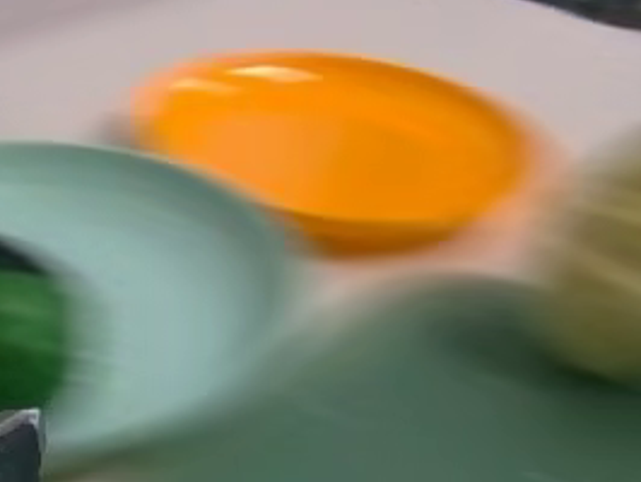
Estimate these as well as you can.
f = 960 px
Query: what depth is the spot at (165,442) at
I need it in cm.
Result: 27.4 cm
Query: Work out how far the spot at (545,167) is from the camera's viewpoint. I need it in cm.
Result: 49.9 cm
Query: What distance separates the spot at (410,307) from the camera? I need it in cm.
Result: 36.0 cm
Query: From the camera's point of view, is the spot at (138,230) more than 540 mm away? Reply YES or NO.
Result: NO
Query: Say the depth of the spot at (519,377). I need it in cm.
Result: 32.6 cm
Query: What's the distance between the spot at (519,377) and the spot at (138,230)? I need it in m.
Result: 0.157 m
